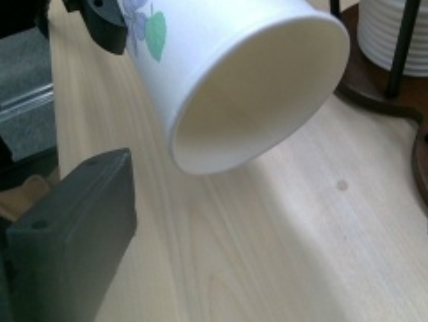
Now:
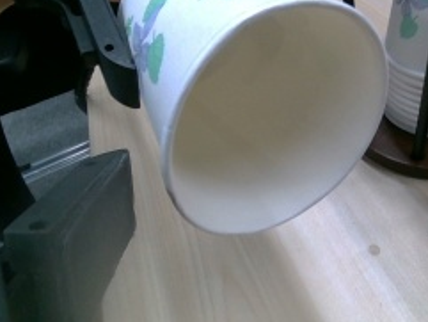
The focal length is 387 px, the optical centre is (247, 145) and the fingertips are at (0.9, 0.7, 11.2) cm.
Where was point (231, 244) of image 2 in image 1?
[200, 181]
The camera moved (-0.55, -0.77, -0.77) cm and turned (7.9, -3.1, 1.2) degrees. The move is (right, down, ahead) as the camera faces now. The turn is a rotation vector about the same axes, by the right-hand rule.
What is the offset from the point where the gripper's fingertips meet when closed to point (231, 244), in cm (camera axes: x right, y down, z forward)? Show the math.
Match in image 1: (200, 181)
Lens distortion: small
With the camera's turn undone = (200, 181) rotated by (-7.9, 3.1, -1.2) degrees = (222, 236)
Parallax in x = 222 - 231 = -9 px, too small to triangulate
Depth by eye ≈ 22.6 cm
Right of the camera = (x - centre x) · depth / focal length = (231 - 247) · 22.6 / 387 = -0.9 cm
Down from the camera = (y - centre y) · depth / focal length = (244 - 145) · 22.6 / 387 = 5.8 cm
From the fingertips = (right, down, depth) - fingertips = (-0.9, 5.8, 22.6) - (0.9, 0.7, 11.2) = (-1.8, 5.1, 11.4) cm
Would closing now pinch that exact spot? no
